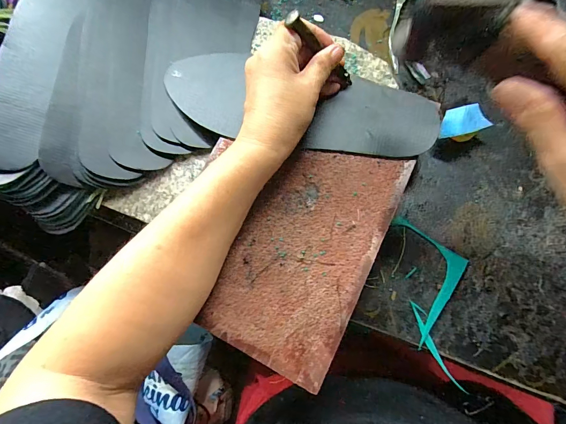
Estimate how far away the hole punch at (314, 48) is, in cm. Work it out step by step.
Endpoints: (287, 14), (348, 86)
Real size ≈ 8.4 cm
Size in the image = √((348 − 287)² + (86 − 14)²) = 94 px
Focal length ≈ 330 px
Distance from the camera = focal length × real size / size in the image = 330 × 8.4 / 94 = 29.5 cm
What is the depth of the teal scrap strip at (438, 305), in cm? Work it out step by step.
Endpoints: (428, 235), (462, 391)
Real size ≈ 14.6 cm
Size in the image = √((462 − 428)² + (391 − 235)²) = 160 px
Distance from the camera = focal length × real size / size in the image = 330 × 14.6 / 160 = 30.1 cm
